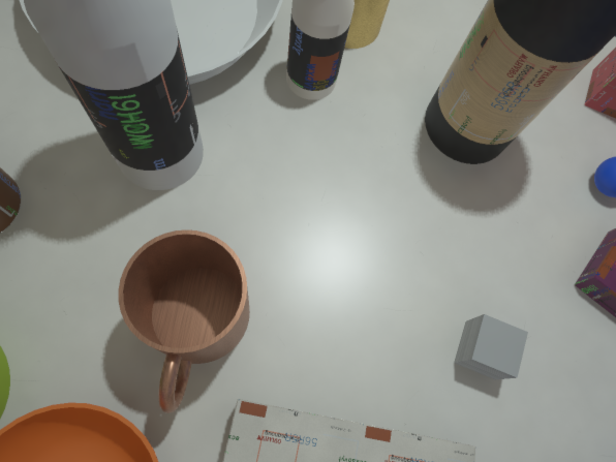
is the camera less than 66 cm away from the mug at (185, 304)
A. No B. Yes
Answer:
B.
What's the depth of pixel (485, 411) in this frame?
A. 22.2 cm B. 40.7 cm
Answer:
B.
Distance, the mug at (185, 304) to pixel (479, 37)?
A. 31.0 cm B. 72.6 cm C. 111.2 cm D. 47.4 cm
Answer:
A.
How much is the distance from pixel (159, 238) to pixel (224, 258)?
A. 1.4 cm B. 10.1 cm C. 2.7 cm D. 5.3 cm
Answer:
D.
Check which of pixel (245, 245) and pixel (224, 258) is farther from the camera.
A. pixel (224, 258) B. pixel (245, 245)
Answer:
B.
Let me know whether pixel (159, 238) is farther from the camera than 60 cm.
A. No B. Yes
Answer:
A.
Work out whether pixel (12, 63) or pixel (479, 37) is the more distant one.
A. pixel (12, 63) B. pixel (479, 37)
Answer:
A.
I'd like the distance from the camera to pixel (465, 176).
A. 69.2 cm B. 100.3 cm C. 47.7 cm
Answer:
C.
